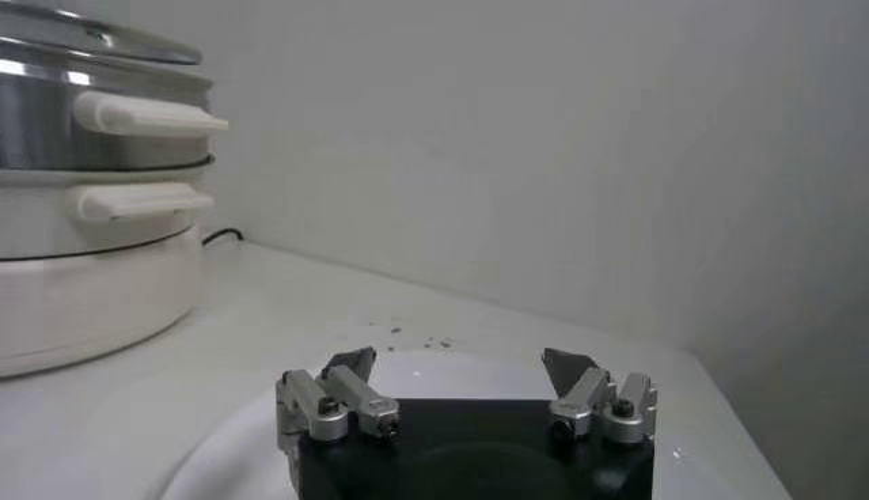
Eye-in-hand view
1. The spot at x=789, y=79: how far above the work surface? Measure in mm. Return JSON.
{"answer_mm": 319}
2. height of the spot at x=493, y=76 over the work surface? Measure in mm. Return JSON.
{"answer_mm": 282}
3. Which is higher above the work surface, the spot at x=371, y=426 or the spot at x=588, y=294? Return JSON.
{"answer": "spot at x=371, y=426"}
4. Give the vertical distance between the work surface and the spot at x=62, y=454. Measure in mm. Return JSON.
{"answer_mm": 0}
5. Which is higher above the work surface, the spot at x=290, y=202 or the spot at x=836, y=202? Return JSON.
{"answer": "spot at x=836, y=202"}
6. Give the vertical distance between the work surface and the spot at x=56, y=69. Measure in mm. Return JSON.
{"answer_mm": 212}
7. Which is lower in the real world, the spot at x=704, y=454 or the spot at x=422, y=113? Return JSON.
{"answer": "spot at x=704, y=454"}
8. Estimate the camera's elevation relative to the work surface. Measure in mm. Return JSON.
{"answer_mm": 217}
